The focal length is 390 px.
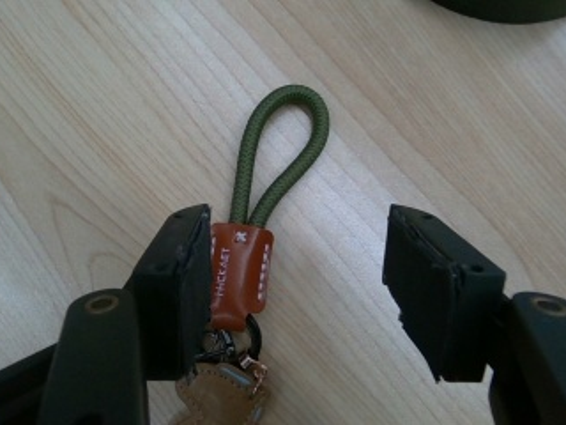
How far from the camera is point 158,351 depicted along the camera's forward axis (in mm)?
71

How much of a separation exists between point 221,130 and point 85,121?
58 millimetres

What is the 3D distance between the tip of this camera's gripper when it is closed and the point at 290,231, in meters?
0.048

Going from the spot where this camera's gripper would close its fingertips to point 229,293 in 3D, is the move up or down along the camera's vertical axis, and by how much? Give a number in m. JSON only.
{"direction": "down", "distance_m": 0.024}

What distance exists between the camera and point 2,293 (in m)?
0.149

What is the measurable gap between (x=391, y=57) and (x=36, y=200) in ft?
0.544

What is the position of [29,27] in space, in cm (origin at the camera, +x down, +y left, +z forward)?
(-8.2, 11.2, 16.4)

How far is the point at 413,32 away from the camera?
0.177 m

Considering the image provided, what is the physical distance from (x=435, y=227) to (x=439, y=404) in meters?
0.105

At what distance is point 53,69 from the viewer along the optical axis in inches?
6.40

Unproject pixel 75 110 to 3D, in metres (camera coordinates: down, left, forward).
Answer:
(-0.044, 0.089, 0.161)

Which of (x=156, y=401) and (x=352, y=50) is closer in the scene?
(x=156, y=401)

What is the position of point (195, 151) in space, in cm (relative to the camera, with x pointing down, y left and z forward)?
(-2.6, 3.7, 16.2)

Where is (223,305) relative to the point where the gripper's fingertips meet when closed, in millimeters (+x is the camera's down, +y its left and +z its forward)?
(28, 26, 30)

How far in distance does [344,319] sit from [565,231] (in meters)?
0.104

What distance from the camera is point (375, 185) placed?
0.546 feet

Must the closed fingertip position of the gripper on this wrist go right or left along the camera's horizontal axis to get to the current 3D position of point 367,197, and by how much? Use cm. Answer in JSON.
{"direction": "right", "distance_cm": 3.2}

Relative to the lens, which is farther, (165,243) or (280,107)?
(280,107)

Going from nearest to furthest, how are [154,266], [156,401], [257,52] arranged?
[154,266] < [156,401] < [257,52]

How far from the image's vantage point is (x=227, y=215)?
16.0 cm

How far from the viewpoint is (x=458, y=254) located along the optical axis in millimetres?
76

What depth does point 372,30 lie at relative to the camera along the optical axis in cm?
17.5

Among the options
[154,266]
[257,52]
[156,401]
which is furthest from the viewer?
[257,52]

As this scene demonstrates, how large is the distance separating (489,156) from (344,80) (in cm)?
7.2

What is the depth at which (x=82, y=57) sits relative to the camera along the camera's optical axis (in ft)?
0.538

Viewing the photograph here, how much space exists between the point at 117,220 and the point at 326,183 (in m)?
0.089
